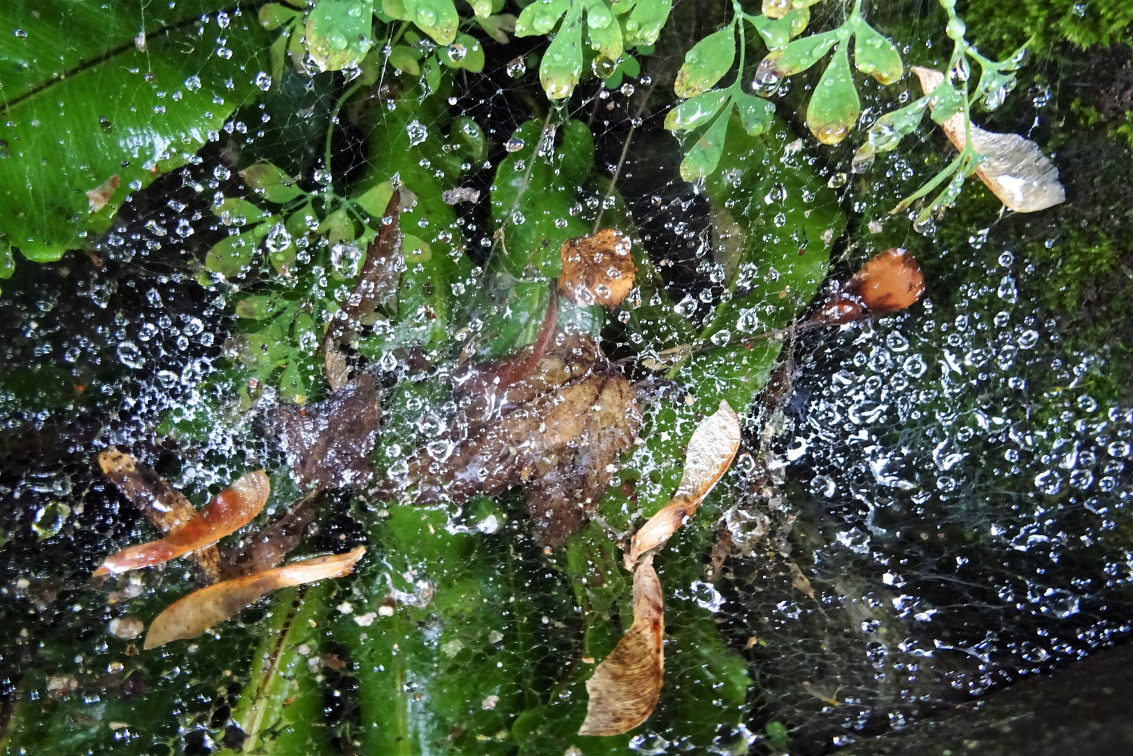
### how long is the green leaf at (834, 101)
1.3 cm

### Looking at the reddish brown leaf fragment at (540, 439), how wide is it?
2.5 cm

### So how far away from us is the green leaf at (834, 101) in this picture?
9.5 cm

